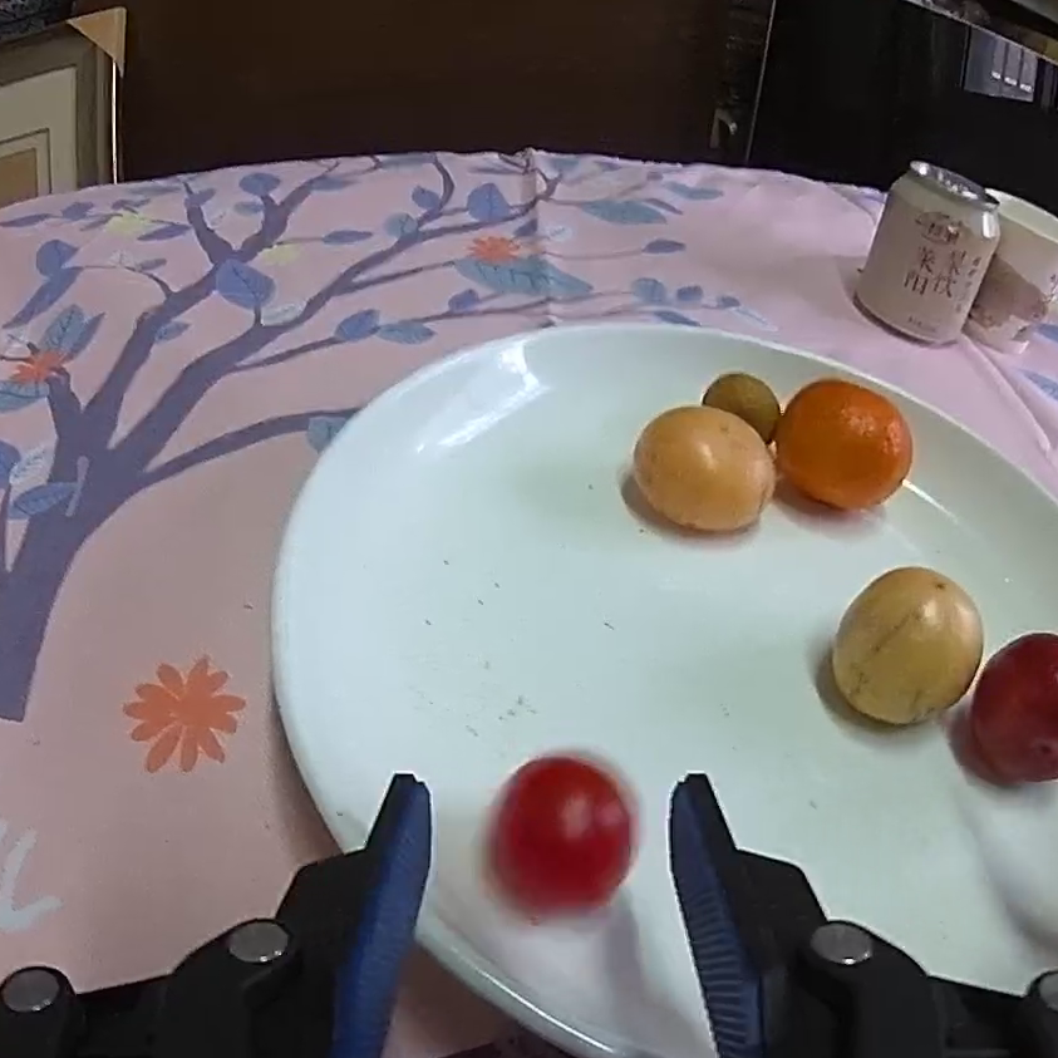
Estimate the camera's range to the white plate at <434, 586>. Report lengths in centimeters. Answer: Somewhere near 20.5 cm.
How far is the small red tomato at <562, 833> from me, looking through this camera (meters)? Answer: It's about 0.132 m away.
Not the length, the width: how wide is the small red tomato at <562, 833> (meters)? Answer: About 0.027 m, judging by the image.
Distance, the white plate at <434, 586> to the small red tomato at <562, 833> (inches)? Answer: approx 3.6 in
